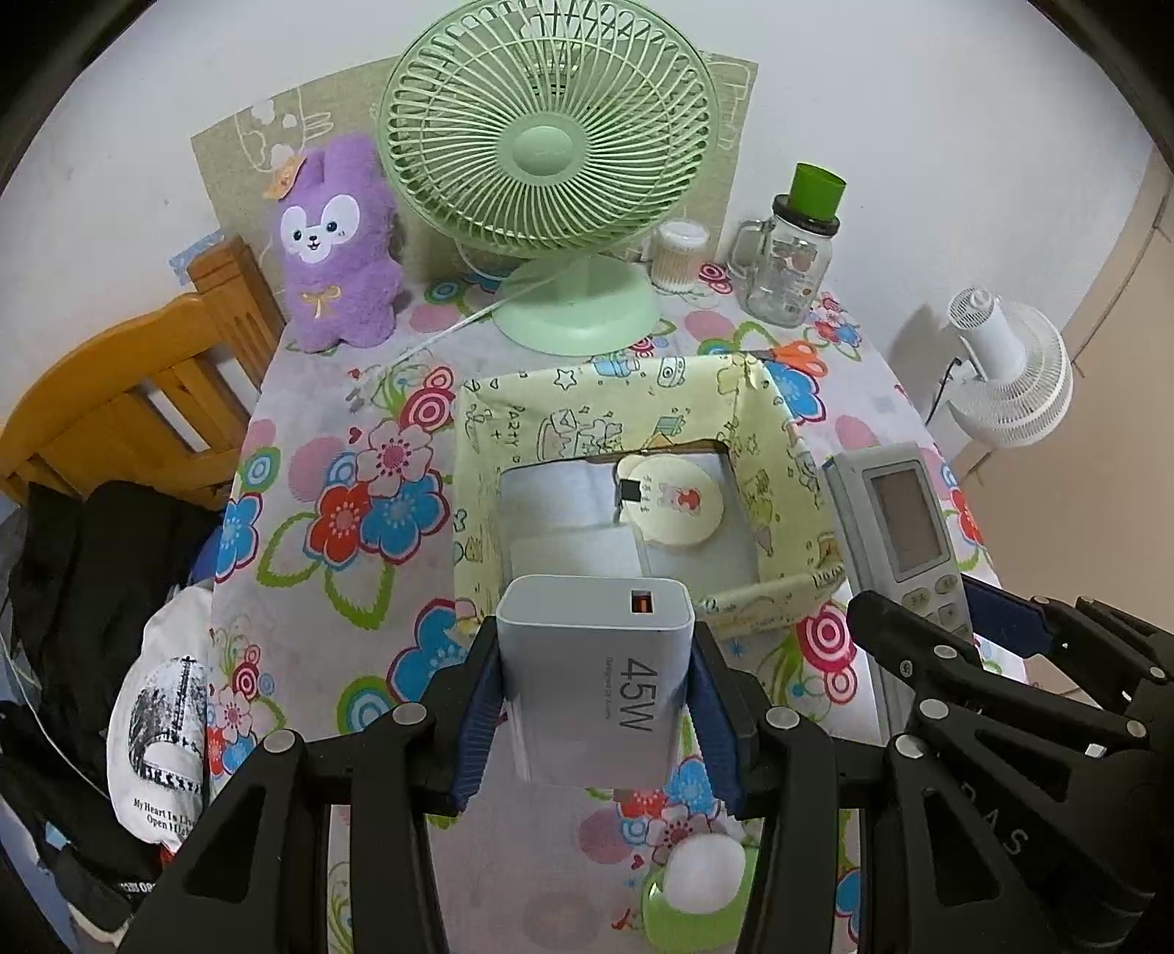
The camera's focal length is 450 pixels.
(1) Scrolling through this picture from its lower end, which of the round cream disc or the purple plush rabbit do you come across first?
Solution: the round cream disc
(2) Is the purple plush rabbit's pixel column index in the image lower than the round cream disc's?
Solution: yes
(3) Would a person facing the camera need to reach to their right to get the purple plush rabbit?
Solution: yes
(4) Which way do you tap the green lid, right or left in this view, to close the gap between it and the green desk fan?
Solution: left
